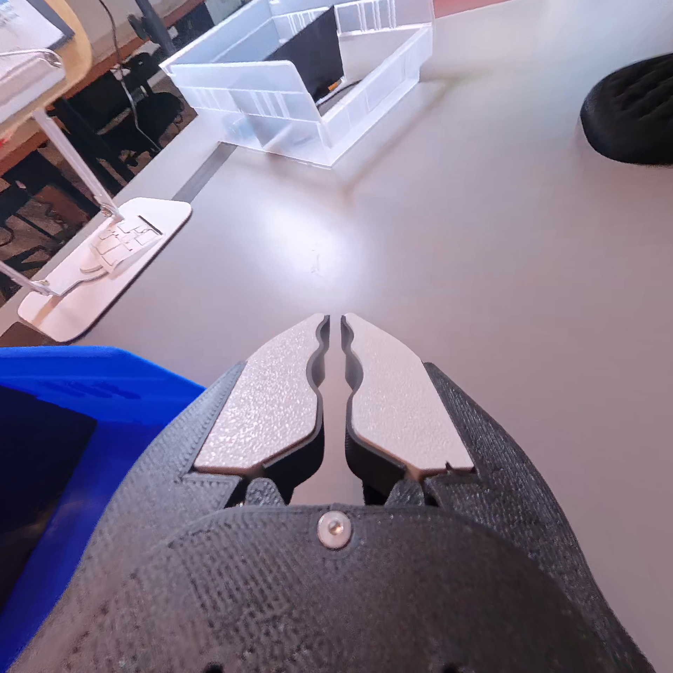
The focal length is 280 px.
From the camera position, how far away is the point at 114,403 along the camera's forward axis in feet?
0.623

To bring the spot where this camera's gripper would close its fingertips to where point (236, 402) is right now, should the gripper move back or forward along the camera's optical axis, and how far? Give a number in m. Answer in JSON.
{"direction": "back", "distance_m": 0.064}

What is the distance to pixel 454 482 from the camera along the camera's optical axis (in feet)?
0.202

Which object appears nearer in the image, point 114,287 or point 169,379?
point 169,379

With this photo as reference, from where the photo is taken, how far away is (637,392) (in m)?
0.150

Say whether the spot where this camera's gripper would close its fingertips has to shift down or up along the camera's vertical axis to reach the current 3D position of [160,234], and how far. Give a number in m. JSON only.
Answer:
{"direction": "up", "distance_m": 0.121}

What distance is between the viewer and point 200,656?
3.7 cm

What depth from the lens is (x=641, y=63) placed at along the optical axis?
0.244 m

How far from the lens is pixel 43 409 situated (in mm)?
201

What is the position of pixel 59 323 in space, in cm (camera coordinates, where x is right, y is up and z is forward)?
(-31.9, 1.5, 32.5)

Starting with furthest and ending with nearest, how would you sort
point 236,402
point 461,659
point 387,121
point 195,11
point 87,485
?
point 195,11
point 387,121
point 87,485
point 236,402
point 461,659

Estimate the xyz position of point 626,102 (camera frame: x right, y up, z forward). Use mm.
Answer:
(235, 190, 229)

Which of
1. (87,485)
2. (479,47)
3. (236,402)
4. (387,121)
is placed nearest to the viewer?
(236,402)

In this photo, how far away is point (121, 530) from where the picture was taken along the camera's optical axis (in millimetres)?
53

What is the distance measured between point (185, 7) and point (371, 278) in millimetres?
2125

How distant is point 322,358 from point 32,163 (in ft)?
5.695

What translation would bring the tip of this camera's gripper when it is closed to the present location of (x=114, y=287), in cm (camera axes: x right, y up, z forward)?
(-26.0, 4.8, 18.7)

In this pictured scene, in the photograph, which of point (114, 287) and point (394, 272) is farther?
point (114, 287)

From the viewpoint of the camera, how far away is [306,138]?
321 millimetres

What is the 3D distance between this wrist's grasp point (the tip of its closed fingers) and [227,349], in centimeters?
13.8

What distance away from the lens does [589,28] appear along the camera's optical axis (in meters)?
0.327

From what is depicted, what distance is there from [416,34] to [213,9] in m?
5.863

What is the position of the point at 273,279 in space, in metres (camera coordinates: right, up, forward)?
(-0.061, 0.055, 0.271)

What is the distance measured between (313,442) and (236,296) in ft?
0.761

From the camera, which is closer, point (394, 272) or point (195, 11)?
point (394, 272)

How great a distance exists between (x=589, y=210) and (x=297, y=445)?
27.2cm
